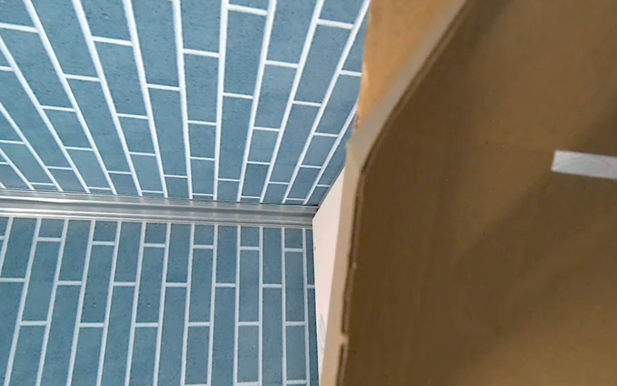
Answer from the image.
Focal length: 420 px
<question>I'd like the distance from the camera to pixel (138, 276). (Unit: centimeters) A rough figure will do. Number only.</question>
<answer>72</answer>
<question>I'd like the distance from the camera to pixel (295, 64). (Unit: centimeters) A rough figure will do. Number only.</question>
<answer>46</answer>
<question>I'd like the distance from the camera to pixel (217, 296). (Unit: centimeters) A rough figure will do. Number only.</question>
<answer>73</answer>
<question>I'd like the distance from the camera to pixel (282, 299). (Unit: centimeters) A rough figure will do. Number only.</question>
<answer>76</answer>
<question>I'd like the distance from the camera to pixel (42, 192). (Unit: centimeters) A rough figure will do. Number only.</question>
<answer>71</answer>
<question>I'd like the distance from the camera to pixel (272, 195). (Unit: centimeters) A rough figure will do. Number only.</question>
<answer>77</answer>
